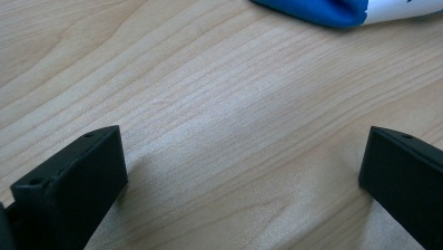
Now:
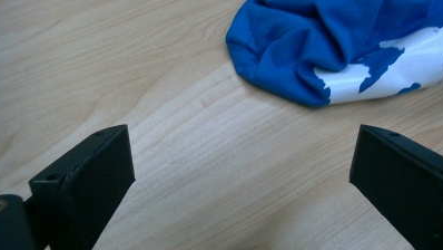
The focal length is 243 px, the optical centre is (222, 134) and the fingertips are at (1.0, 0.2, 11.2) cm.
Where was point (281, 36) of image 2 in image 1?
out of view
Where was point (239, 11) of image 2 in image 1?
out of view
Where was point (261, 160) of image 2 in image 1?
[276, 93]
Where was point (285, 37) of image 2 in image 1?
out of view
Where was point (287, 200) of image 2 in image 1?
[312, 142]
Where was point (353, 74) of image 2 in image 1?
out of view
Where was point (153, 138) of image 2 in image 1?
[136, 72]
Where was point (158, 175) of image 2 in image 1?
[144, 114]
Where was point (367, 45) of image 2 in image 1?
out of view
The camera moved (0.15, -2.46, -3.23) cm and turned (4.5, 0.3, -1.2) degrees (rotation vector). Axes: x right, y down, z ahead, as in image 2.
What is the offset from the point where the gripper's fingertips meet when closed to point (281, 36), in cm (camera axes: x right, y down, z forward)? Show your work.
Same point in image 1: out of view, so can't triangulate
Depth by eye ≈ 16.0 cm
Right of the camera = (x - centre x) × depth / focal length = (281 - 222) × 16.0 / 243 = 3.9 cm
Down from the camera = (y - centre y) × depth / focal length = (36 - 134) × 16.0 / 243 = -6.5 cm
Offset = (right, down, depth) - fingertips = (3.9, -6.5, 16.0) - (1.0, 0.2, 11.2) = (2.9, -6.7, 4.8) cm
If I closed now, would that point be between the fingertips? no
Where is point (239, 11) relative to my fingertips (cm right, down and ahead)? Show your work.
Same point in image 1: out of view, so can't triangulate
Depth by eye ≈ 18.5 cm
Right of the camera = (x - centre x) × depth / focal length = (239 - 222) × 18.5 / 243 = 1.3 cm
Down from the camera = (y - centre y) × depth / focal length = (11 - 134) × 18.5 / 243 = -9.4 cm
Offset = (right, down, depth) - fingertips = (1.3, -9.4, 18.5) - (1.0, 0.2, 11.2) = (0.3, -9.6, 7.3) cm
If I closed now, would that point be between the fingertips? no
